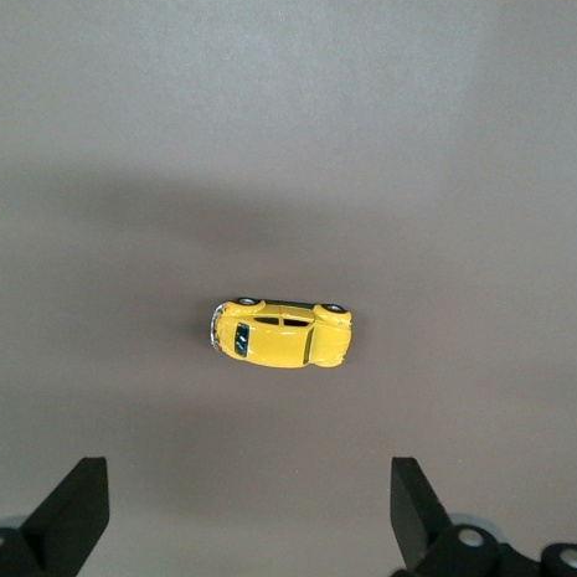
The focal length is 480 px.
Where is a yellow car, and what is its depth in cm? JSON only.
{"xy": [279, 334], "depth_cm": 35.3}
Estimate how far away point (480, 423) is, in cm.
43.9
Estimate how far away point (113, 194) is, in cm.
34.2
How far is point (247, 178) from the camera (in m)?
0.347
